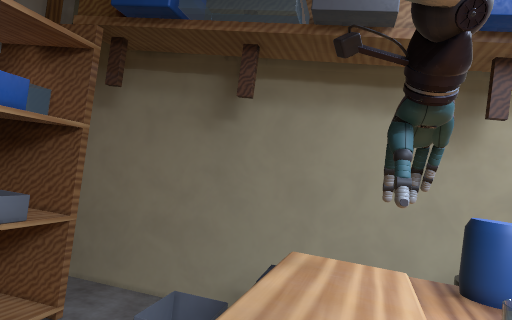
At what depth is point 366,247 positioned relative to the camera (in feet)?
8.74

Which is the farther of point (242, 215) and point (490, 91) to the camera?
point (242, 215)

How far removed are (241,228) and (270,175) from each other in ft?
1.49

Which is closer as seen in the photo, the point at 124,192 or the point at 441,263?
the point at 441,263

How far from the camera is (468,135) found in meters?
2.55

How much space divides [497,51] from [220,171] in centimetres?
192.1

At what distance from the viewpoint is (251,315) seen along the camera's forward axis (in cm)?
47.3

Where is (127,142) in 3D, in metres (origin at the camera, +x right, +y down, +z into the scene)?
(-1.047, -0.143, 3.143)

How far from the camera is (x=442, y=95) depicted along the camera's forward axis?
16.82 inches

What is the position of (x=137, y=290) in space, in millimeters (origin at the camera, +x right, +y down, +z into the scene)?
(-938, 1033, 3054)

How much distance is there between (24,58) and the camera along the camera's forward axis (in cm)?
253.4

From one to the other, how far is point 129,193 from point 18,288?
988mm

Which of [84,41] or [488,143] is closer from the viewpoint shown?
[84,41]

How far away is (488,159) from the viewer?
8.245ft

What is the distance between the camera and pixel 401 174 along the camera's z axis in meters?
0.46

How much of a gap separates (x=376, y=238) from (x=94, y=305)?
200.7cm

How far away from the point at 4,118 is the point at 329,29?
216.0 centimetres

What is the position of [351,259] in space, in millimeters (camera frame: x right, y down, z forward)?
(664, 692, 2683)

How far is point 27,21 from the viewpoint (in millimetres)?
2029

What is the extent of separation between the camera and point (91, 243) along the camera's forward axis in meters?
3.17

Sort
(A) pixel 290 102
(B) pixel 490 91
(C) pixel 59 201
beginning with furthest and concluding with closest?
(A) pixel 290 102
(C) pixel 59 201
(B) pixel 490 91

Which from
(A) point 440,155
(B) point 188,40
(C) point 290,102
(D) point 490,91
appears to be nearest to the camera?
(A) point 440,155

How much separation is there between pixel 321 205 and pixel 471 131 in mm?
1103
